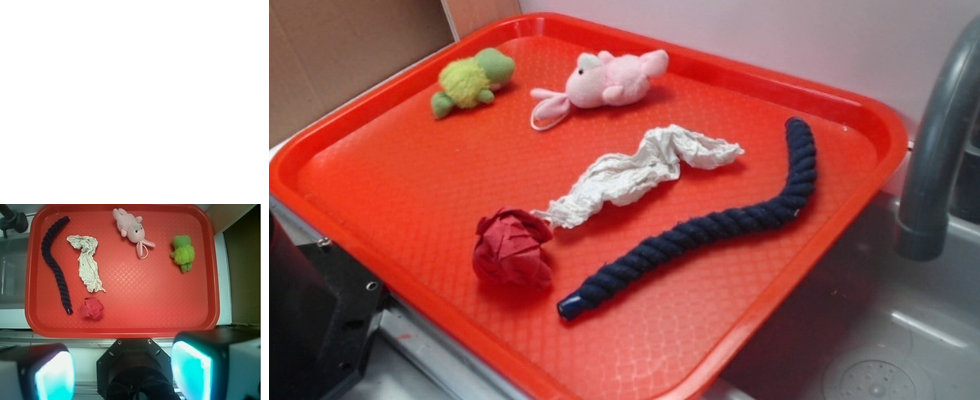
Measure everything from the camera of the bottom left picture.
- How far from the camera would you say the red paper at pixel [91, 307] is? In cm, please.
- The red paper at pixel [91, 307] sits about 23.7 centimeters away.
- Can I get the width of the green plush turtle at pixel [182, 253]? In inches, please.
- Approximately 1.9 inches.
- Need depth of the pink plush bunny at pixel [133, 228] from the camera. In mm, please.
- Somewhere near 256 millimeters.
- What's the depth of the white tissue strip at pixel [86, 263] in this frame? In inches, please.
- The camera is 10.5 inches from the white tissue strip at pixel [86, 263].
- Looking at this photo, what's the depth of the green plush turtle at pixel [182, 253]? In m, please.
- I'd estimate 0.259 meters.
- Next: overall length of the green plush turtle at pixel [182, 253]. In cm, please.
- Around 7.5 centimeters, longest side.
